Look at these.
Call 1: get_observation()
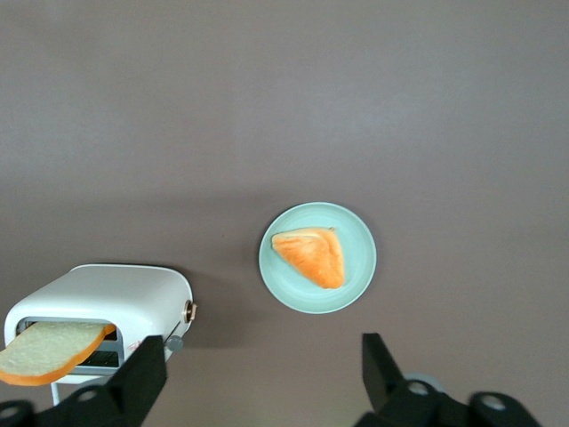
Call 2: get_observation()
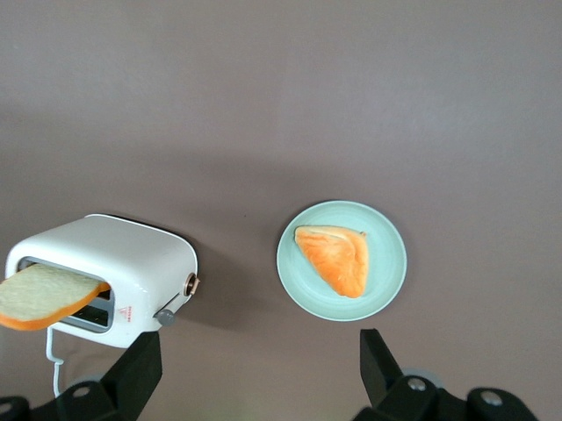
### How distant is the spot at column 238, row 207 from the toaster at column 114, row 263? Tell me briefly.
Roughly 7.9 in in a straight line.

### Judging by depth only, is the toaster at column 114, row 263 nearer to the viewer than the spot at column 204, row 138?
yes

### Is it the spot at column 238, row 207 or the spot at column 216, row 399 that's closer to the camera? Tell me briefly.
The spot at column 238, row 207, it seems.

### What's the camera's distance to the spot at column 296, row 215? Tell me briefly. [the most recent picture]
About 21.3 in from the camera.

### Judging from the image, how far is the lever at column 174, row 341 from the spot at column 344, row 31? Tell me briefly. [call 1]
approx 21.5 in

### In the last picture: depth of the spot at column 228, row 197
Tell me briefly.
Depth: 21.8 in.

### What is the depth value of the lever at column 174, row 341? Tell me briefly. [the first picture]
Its depth is about 19.9 in.

